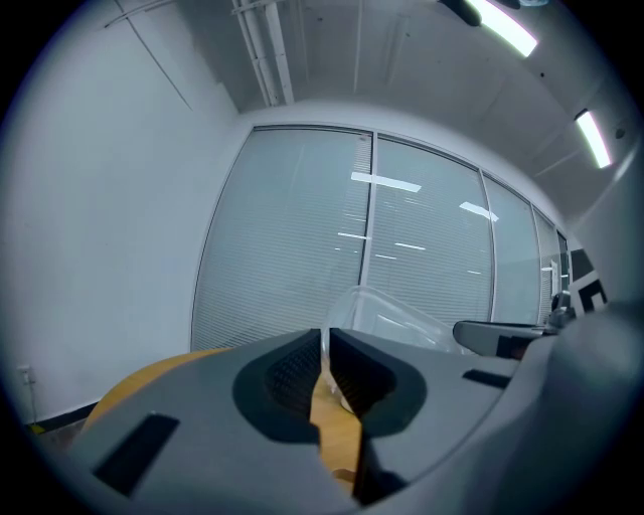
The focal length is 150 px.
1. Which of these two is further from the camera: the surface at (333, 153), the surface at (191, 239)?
The surface at (333, 153)
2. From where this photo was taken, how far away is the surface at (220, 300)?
81.5 centimetres
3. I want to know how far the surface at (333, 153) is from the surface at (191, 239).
113.8 centimetres
